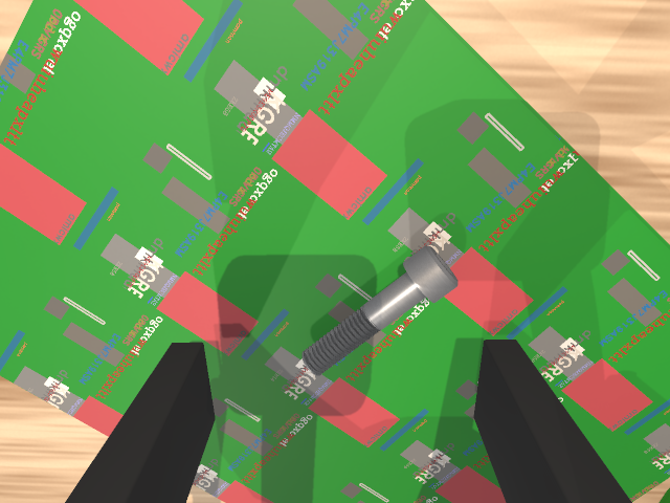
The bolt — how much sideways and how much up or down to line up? 10 millimeters to the right, then 15 millimeters up
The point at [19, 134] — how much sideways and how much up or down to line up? 75 millimeters to the left, then 55 millimeters up
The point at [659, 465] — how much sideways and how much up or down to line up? 99 millimeters to the right, then 45 millimeters down
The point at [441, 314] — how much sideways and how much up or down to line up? 26 millimeters to the right, then 8 millimeters up
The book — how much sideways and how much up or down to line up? 12 millimeters to the left, then 33 millimeters up
